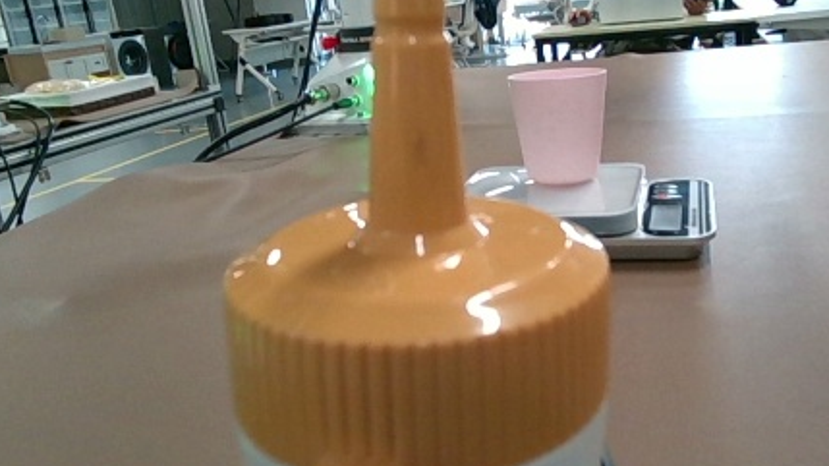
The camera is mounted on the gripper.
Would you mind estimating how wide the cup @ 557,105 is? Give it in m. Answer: 0.065 meters
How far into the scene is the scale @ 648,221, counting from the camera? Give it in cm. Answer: 53.1 centimeters
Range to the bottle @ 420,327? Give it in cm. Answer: 8.1 centimeters
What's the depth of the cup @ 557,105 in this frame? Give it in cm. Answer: 55.1 centimeters
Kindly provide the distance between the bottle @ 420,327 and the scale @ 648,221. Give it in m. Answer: 0.462 meters
